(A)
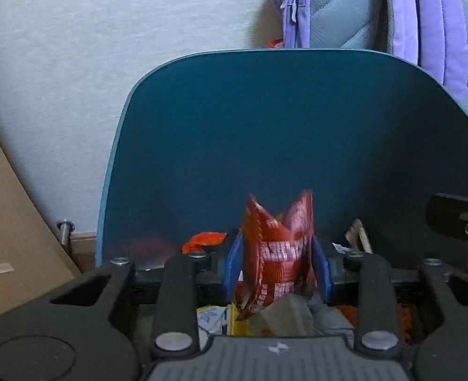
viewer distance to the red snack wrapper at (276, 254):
5.5 inches
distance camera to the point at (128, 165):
7.6 inches
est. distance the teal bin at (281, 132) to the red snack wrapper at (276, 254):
6.9 inches
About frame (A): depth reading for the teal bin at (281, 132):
11.6 inches
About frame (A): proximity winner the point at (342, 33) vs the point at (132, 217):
the point at (132, 217)
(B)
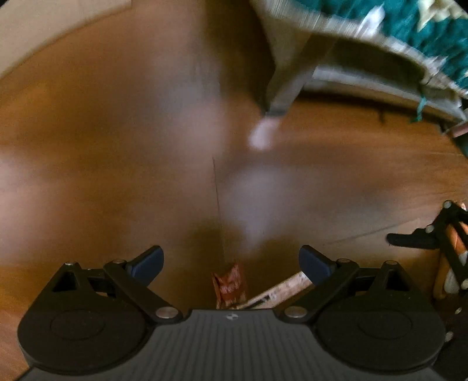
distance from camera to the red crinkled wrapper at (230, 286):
10.3 inches
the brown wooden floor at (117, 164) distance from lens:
11.0 inches
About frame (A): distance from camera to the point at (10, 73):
19.1 inches
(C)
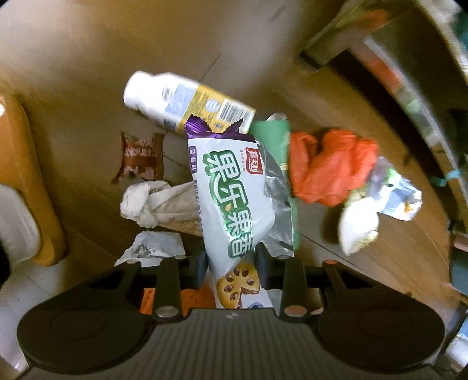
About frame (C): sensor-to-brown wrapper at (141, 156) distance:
8.4 inches
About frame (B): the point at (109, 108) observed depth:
11.3 inches
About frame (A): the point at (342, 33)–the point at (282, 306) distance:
14.3 inches
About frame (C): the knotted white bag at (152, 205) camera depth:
7.9 inches
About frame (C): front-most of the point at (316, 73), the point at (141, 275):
the point at (141, 275)
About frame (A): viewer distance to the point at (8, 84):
19.7 inches
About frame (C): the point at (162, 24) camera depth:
8.0 inches
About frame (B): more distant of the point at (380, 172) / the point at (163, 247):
the point at (380, 172)
